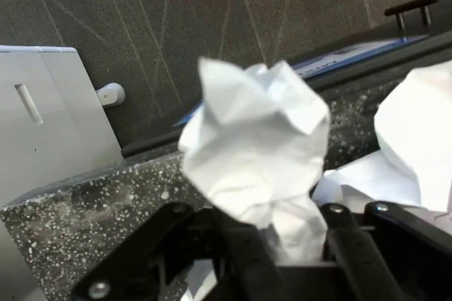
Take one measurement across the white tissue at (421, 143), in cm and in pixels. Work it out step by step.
Actual size ≈ 6.4 cm
Endpoints: (421, 68), (421, 205)
Size in the image = 205 - 68 = 137 px
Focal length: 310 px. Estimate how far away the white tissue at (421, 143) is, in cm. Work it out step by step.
Depth = focal length · actual size / size in the image = 310 · 6.4 / 137 = 14.5 cm
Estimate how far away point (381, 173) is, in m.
0.15
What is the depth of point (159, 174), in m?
0.19
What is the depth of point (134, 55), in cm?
103.5
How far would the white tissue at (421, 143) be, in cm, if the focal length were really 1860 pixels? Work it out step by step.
Depth = focal length · actual size / size in the image = 1860 · 6.4 / 137 = 86.9 cm
